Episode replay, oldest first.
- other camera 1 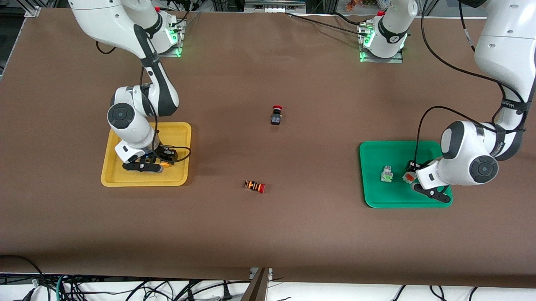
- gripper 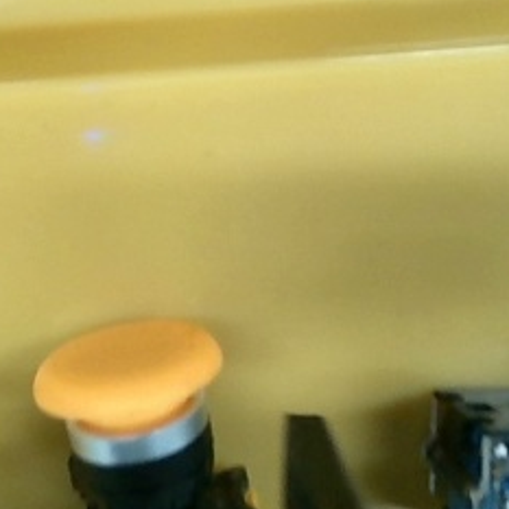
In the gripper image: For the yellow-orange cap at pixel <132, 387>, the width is 0.037 metres.
